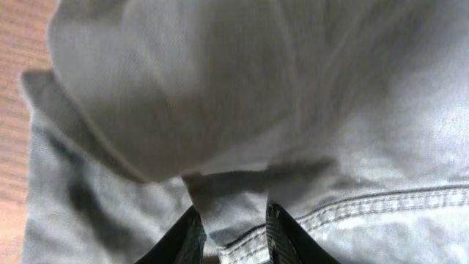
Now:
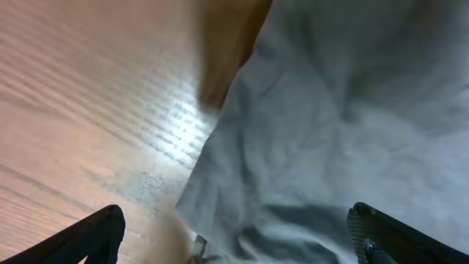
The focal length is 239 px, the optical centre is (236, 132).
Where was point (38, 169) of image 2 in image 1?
out of view
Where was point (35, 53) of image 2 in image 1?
out of view
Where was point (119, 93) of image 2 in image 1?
out of view
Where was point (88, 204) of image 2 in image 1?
out of view
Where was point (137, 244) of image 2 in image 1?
out of view
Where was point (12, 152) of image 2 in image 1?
out of view
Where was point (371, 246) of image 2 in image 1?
on the gripper
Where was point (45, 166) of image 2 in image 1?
out of view
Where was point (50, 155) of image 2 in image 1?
out of view
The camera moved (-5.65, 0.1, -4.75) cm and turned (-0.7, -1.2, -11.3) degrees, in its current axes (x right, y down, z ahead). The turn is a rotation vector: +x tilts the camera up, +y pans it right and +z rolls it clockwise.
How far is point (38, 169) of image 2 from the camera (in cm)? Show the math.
Same point in image 1: out of view, so can't triangulate
Estimated depth ≈ 18.1 cm
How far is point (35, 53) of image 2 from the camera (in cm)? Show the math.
Same point in image 1: out of view, so can't triangulate
Estimated depth ≈ 14.9 cm
